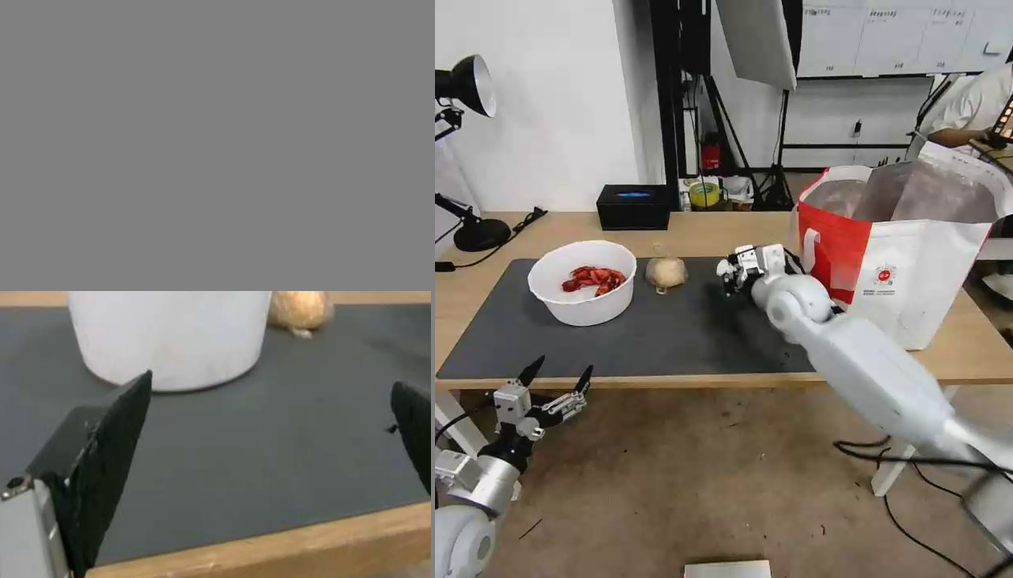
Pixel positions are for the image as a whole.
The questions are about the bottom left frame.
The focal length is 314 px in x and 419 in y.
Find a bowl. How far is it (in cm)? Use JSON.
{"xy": [166, 306], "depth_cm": 23.0}
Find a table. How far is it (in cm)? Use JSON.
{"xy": [272, 557], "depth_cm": 15.5}
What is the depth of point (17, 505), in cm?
6.8
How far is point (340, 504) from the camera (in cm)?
18.2
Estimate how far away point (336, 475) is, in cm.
20.0
